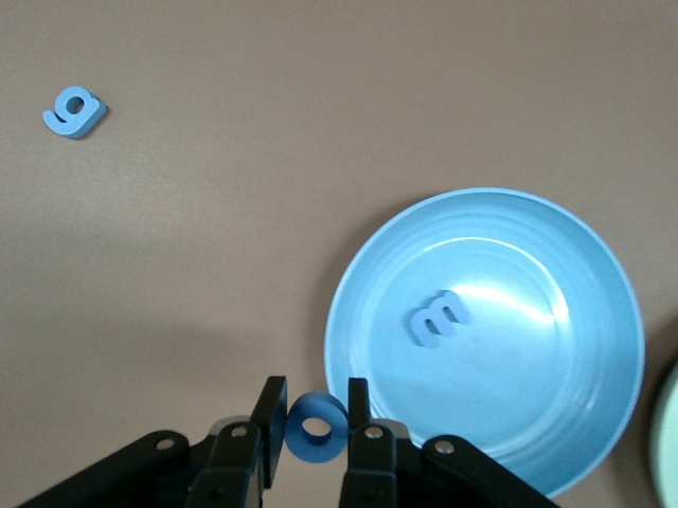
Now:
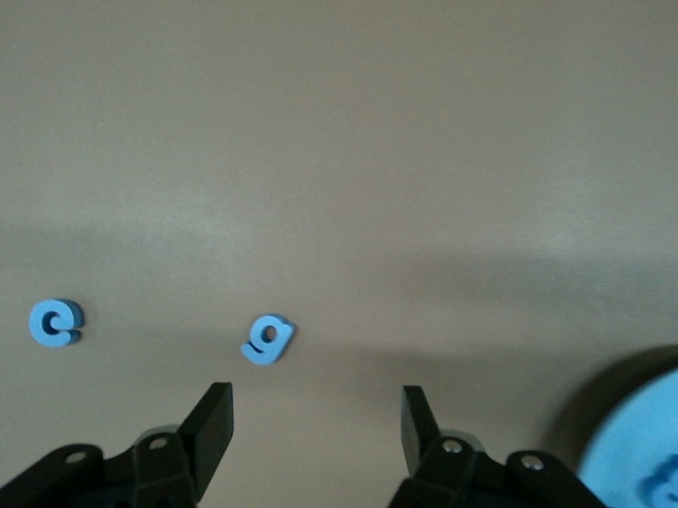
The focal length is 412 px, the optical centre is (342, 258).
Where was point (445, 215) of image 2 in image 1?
[276, 32]
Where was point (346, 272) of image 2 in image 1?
[171, 66]
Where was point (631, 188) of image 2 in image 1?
[450, 44]
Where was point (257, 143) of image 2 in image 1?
out of view
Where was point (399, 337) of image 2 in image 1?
[210, 138]
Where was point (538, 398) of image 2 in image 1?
[332, 221]
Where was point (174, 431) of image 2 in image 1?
on the gripper
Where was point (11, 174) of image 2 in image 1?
out of view
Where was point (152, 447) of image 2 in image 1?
on the gripper
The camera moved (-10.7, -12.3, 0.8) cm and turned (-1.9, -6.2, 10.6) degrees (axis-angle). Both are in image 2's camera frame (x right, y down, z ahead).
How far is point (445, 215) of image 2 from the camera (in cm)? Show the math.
In image 1: (276, 32)
Lens distortion: small
Corrected for the turn = (276, 32) rotated by (1.9, 6.2, -10.6) degrees = (279, 30)
Parallax in y = 30 − 215 = -185 px
Pixels from centre = 30 − 258 = -228 px
Depth = (focal length × move down − pixels from centre × move ahead) / parallax = (412 × (-12.3) − (-228) × 0.8) / (-185) = (-5067.6 − (-182.4)) / (-185) = -4885.2 / (-185) = 26.4 cm
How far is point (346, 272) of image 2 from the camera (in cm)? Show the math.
In image 1: (171, 66)
Lens distortion: small
Corrected for the turn = (171, 66) rotated by (1.9, 6.2, -10.6) degrees = (187, 88)
Parallax in y = 88 − 272 = -184 px
Pixels from centre = 88 − 258 = -170 px
Depth = (focal length × move down − pixels from centre × move ahead) / parallax = (412 × (-12.3) − (-170) × 0.8) / (-184) = (-5067.6 − (-136)) / (-184) = -4931.6 / (-184) = 26.8 cm
